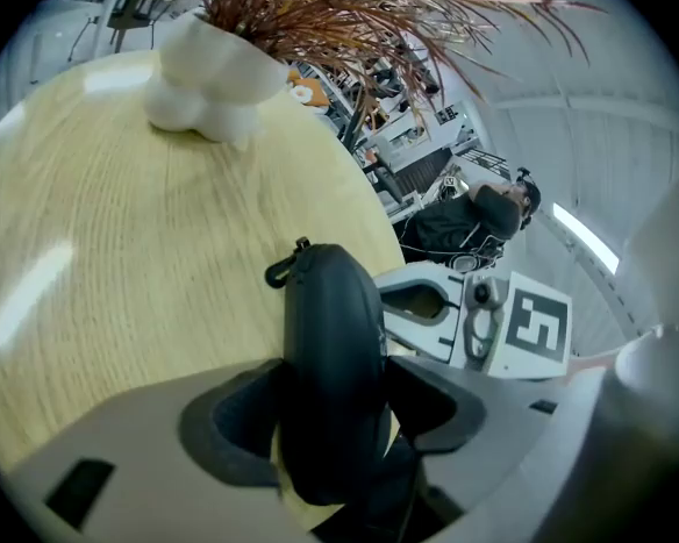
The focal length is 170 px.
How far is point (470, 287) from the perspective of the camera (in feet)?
0.459

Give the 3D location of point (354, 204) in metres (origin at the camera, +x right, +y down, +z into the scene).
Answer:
(0.025, -0.114, 0.285)

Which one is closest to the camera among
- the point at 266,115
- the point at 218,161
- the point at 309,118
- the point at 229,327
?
the point at 229,327

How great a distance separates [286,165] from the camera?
6.81 inches

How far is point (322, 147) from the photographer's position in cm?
26.9

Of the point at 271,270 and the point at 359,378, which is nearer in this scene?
the point at 359,378

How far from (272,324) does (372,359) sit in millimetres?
67

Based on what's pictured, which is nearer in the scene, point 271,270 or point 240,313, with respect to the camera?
point 240,313

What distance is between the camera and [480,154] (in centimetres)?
365.3

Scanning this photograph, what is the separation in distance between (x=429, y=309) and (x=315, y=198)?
17.8 cm

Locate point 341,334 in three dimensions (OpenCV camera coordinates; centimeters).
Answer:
(0.1, 3.7, 9.9)

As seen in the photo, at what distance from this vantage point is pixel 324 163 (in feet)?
0.824

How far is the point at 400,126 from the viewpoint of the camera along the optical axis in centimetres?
220.9

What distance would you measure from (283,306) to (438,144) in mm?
5529

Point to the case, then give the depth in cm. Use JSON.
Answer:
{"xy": [330, 363], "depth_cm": 9.3}

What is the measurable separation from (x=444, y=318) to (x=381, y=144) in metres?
2.291

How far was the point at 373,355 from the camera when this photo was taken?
0.331 ft

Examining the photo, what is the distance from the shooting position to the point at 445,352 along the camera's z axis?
128 millimetres
